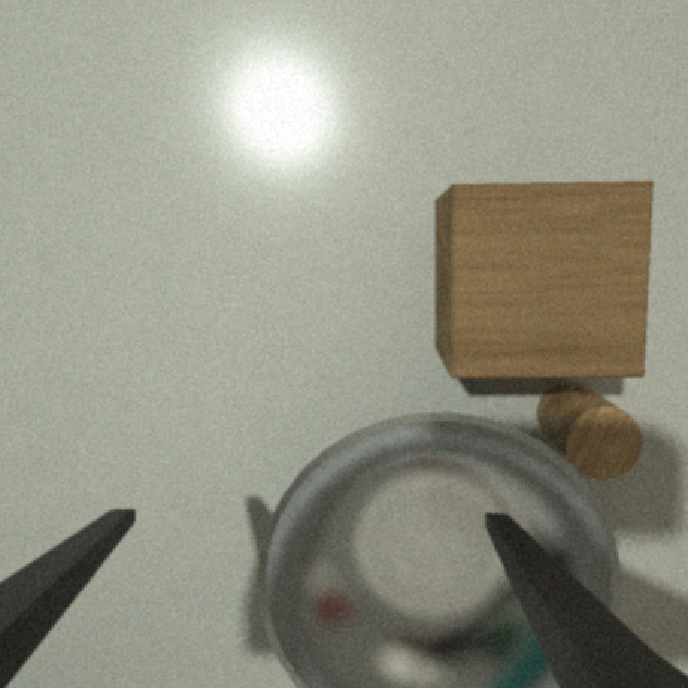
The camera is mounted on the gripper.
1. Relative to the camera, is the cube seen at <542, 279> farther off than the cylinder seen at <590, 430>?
No
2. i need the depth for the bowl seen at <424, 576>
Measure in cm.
The depth is 23.8 centimeters.
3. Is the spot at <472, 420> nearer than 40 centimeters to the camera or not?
Yes
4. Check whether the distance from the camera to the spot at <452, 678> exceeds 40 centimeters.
No
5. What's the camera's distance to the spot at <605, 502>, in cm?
Approximately 23.2 centimeters.
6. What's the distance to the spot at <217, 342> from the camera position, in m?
Estimated at 0.232 meters.
